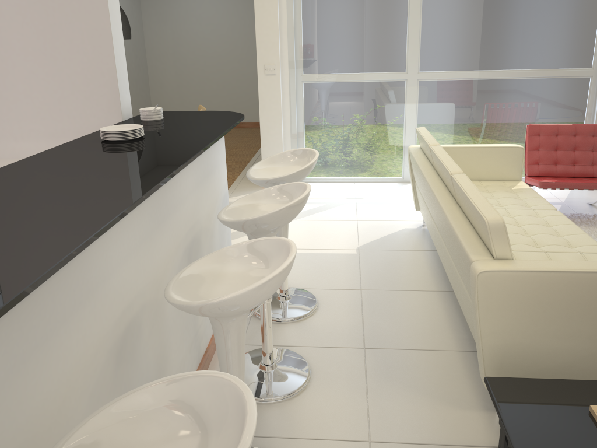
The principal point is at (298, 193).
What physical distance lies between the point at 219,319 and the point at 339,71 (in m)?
4.57

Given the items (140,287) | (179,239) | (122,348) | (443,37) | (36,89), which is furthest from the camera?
(443,37)

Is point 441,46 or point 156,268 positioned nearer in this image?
point 156,268

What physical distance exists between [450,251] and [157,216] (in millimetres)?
1684

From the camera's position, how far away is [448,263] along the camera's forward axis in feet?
10.2

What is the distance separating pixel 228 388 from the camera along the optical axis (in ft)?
3.52

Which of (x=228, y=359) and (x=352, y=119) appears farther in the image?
(x=352, y=119)

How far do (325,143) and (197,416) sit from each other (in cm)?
512

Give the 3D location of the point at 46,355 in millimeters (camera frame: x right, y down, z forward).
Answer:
(-629, 405, 1290)

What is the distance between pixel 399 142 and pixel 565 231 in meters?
2.86

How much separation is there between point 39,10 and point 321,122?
348 cm

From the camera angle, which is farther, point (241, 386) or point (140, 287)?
point (140, 287)

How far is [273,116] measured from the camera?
588 centimetres

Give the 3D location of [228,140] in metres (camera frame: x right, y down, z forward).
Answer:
(-1.22, -0.93, 8.99)

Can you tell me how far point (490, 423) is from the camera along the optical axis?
231 cm

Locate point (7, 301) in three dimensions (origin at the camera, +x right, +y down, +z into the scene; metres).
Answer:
(-0.55, 0.20, 0.98)

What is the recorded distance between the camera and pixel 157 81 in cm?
1011

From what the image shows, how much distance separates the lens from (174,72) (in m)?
10.0

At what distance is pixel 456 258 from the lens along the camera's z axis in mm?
2724

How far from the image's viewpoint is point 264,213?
2195 millimetres

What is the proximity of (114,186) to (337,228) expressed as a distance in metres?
3.14

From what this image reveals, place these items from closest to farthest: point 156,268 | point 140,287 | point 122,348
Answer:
point 122,348 → point 140,287 → point 156,268

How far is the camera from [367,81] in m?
5.82
